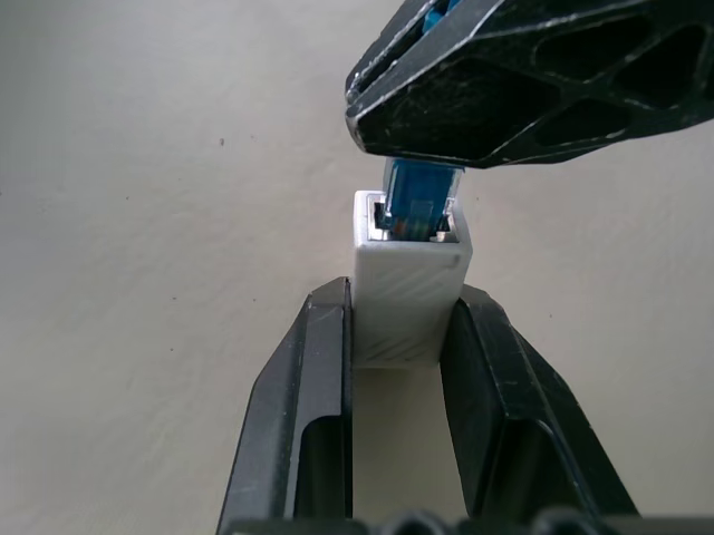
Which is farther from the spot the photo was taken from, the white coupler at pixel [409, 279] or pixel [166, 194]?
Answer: pixel [166, 194]
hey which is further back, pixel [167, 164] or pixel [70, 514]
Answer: pixel [167, 164]
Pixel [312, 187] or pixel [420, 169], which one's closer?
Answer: pixel [420, 169]
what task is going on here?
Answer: Plugging in or unplugging a connector
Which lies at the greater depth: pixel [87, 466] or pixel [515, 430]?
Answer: pixel [87, 466]
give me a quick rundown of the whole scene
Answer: Two black grippers meet over a plain, light beige surface with a few dark specks. The lower one clamps a white block between its jaws, and the upper one, scuffed along its edges, holds a clear blue plug-like piece at the block's opening. Nothing else is lying on the surface.
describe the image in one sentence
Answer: A black two-jaw gripper holds a small white block with a socket in its top, while a second black gripper above holds a translucent blue connector at the socket's opening.
